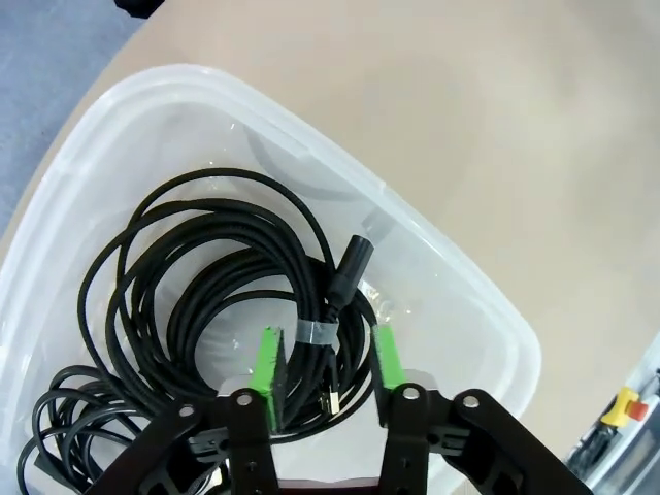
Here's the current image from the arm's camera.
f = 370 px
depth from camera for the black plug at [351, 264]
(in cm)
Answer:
18.2 cm
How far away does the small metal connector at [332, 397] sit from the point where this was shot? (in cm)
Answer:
20.5 cm
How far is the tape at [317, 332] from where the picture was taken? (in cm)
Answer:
17.9 cm
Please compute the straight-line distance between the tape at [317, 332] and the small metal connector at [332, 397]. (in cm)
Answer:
5.2 cm
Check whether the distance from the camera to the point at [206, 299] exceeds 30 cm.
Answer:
No
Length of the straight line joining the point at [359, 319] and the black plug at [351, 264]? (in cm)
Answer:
4.0 cm
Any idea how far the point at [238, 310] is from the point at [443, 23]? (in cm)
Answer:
23.4 cm
